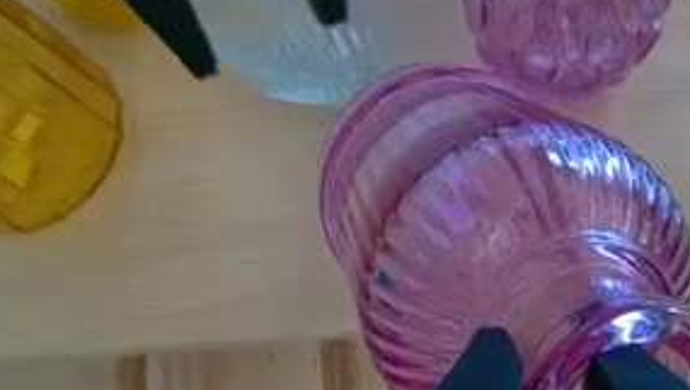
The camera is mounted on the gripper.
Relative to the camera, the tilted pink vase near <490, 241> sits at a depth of 12 cm.
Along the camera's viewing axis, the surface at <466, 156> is 13 cm out.
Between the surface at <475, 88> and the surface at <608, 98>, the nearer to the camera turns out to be the surface at <475, 88>.
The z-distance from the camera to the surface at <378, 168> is 15 cm.
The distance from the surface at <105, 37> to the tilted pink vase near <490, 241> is 22 cm.
